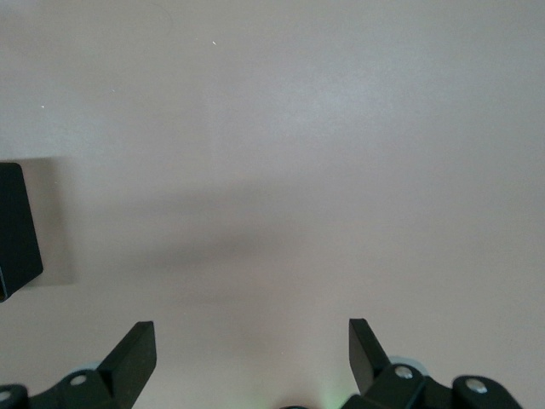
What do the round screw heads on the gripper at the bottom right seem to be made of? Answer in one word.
Metal
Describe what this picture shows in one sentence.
A mostly bare, pale surface with soft shadows is seen from a gripper camera, with two dark gripper fingers at the bottom edge and part of a black object at the left edge.
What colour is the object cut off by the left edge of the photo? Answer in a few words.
Black
How far is pixel (x=352, y=179) located from pixel (x=164, y=341)? Report lengths in centimetres.
50.7cm
